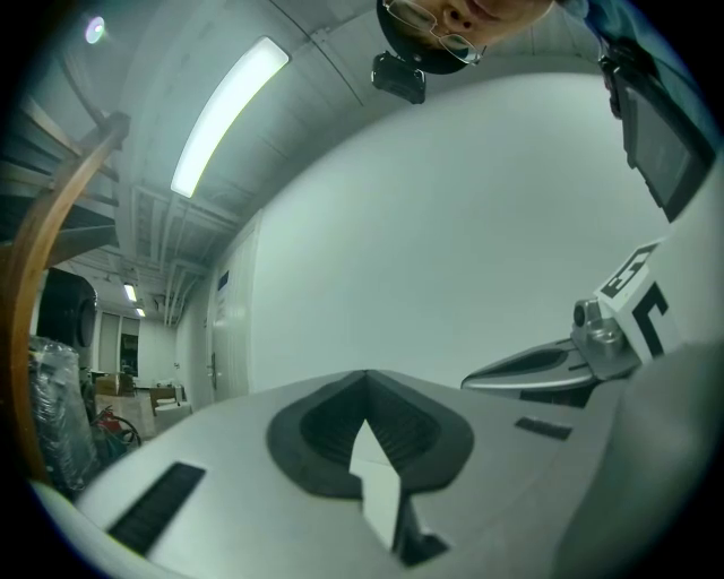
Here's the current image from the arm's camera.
Please report how much more distance separates the camera from the spot at pixel (356,333) than from the spot at pixel (451,276).
3.6 in.
Who's closer to the camera, the spot at pixel (213,247) or the spot at pixel (233,347)?
The spot at pixel (233,347).
Estimate how far from the lens the spot at pixel (284,150) is.
31.7 in.
